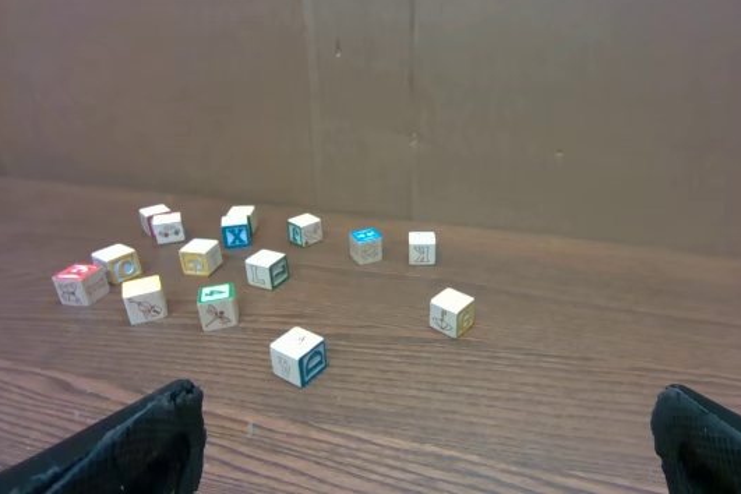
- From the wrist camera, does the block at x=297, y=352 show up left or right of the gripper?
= left
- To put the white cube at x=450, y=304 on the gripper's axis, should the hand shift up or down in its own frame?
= down
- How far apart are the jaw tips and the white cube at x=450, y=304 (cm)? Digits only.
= 31.2
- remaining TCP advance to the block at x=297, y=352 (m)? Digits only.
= 0.204
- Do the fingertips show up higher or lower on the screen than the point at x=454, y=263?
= lower
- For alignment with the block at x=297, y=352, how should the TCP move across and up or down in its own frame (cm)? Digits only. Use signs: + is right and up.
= [-10.8, -14.8]
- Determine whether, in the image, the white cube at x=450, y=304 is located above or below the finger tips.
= above
